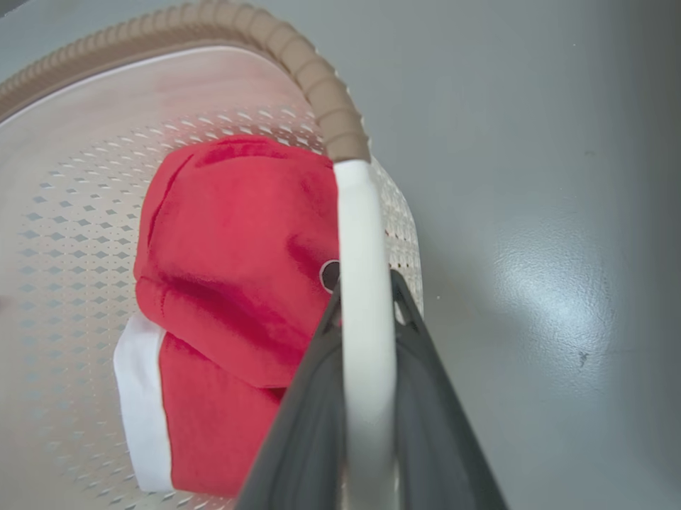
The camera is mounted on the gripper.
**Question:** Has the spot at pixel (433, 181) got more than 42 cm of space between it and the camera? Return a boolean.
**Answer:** False

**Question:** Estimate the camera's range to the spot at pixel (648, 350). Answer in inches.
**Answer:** 7.4 in

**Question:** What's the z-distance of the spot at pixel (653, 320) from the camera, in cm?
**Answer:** 18.7 cm

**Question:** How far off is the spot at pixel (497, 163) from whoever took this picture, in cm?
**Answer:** 20.9 cm

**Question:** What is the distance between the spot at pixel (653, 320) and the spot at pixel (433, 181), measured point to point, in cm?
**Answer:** 15.0 cm

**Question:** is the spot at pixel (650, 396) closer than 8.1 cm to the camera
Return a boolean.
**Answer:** False

